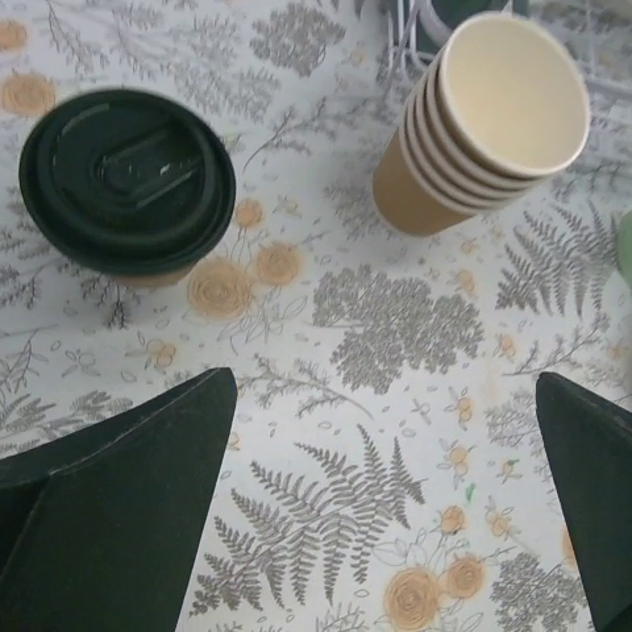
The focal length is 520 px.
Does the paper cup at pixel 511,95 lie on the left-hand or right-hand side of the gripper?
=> right
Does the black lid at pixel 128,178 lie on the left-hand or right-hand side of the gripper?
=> left
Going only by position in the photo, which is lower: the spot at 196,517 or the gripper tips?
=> the spot at 196,517
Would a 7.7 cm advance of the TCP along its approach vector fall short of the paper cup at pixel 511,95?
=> yes
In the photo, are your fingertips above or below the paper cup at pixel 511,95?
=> below
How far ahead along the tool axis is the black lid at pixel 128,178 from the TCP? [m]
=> 0.106
